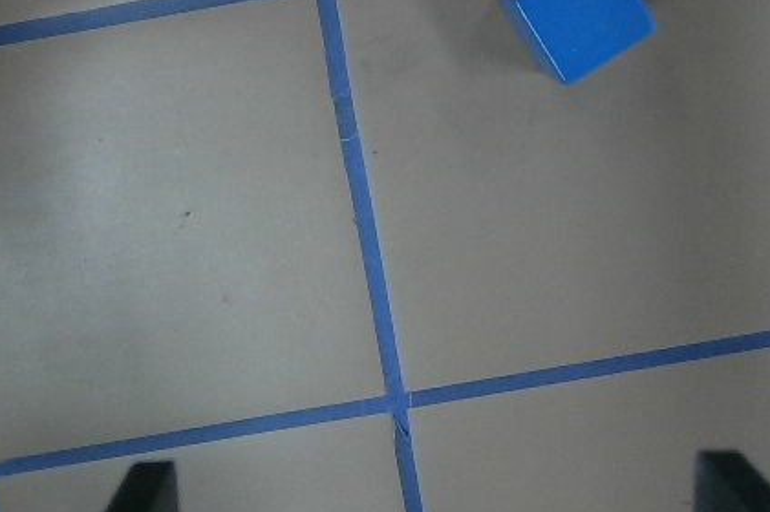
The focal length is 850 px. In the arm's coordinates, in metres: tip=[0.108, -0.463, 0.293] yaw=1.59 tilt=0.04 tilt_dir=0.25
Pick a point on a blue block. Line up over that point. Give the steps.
Blue block: at (577, 11)
Going straight down, the gripper lands at: (385, 190)
Gap right in the picture ≈ 0.088 m
Gap up in the picture ≈ 0.090 m
Picture right, in the arm's axes = (cos(yaw), sin(yaw)) = (cos(1.59), sin(1.59)) = (-0.019, 1.000)
Picture up, in the arm's axes = (-sin(yaw), cos(yaw)) = (-1.000, -0.019)
Move = gap right × picture right + gap up × picture up = 0.088 × (-0.019, 1.000) + 0.090 × (-1.000, -0.019) = (-0.092, 0.086) m
Target = tip + move = (0.108, -0.463) + (-0.092, 0.086) = (0.016, -0.377) m
Length of the move = √((-0.092)² + 0.086²) = 0.126 m
Lined up before the move (within 0.02 m)? 0.126 ≥ 0.02, so no
